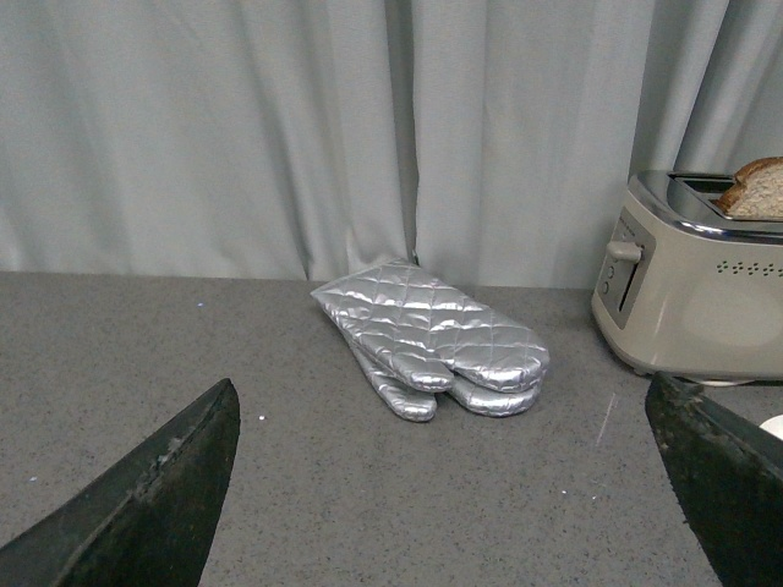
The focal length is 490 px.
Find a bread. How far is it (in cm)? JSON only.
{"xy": [754, 196], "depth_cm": 45.2}
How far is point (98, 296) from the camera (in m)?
0.643
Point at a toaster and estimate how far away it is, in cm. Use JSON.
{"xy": [686, 305], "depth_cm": 46.9}
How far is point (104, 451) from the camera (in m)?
0.431
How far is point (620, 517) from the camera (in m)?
0.389
